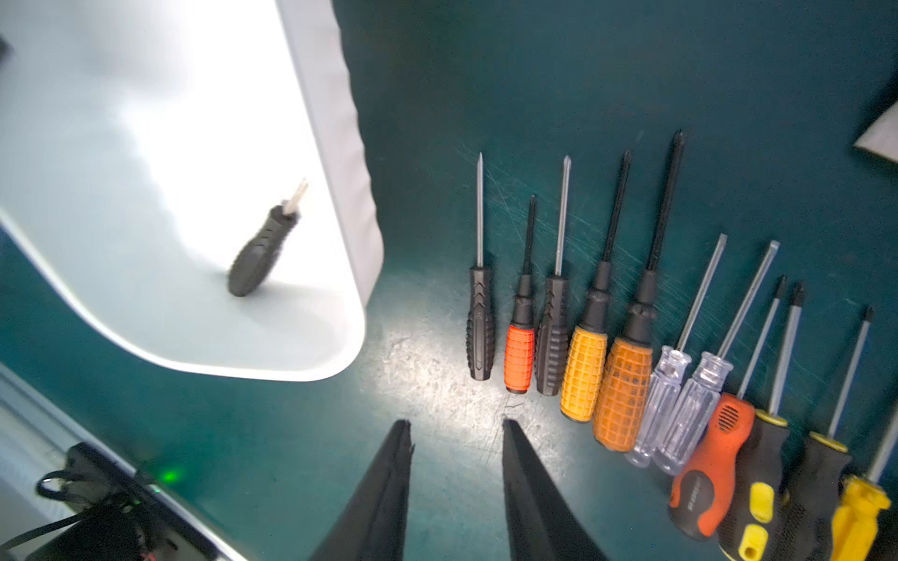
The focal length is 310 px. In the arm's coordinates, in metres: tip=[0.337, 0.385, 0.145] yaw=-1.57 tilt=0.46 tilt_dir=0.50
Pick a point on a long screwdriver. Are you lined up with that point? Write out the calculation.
Long screwdriver: at (590, 337)
Going straight down, the gripper lands at: (497, 341)
Gap right in the image: about 0.058 m
Gap up in the image: about 0.008 m
Image right, in the arm's axes = (cos(yaw), sin(yaw)) = (cos(-1.57), sin(-1.57)) = (0.001, -1.000)
Image up, in the arm's axes = (-sin(yaw), cos(yaw)) = (1.000, 0.001)
Move = gap right * image right + gap up * image up = 0.058 * (0.001, -1.000) + 0.008 * (1.000, 0.001) = (0.008, -0.058) m
Goal = tip + move = (0.337, 0.385) + (0.008, -0.058) = (0.345, 0.327) m
Distance to move = sqrt(0.008^2 + (-0.058)^2) = 0.059 m
Lined up (within 0.02 m)? 0.059 >= 0.02, so no
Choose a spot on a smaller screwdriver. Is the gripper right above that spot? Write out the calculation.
Smaller screwdriver: at (519, 341)
Going straight down, the gripper lands at: (497, 341)
Gap right in the image: about 0.015 m
Gap up in the image: about 0.002 m
Image right, in the arm's axes = (cos(yaw), sin(yaw)) = (cos(-1.57), sin(-1.57)) = (0.001, -1.000)
Image up, in the arm's axes = (-sin(yaw), cos(yaw)) = (1.000, 0.001)
Move = gap right * image right + gap up * image up = 0.015 * (0.001, -1.000) + 0.002 * (1.000, 0.001) = (0.002, -0.015) m
Goal = tip + move = (0.337, 0.385) + (0.002, -0.015) = (0.339, 0.370) m
Distance to move = sqrt(0.002^2 + (-0.015)^2) = 0.015 m
Lined up (within 0.02 m)? 0.015 < 0.02, so yes
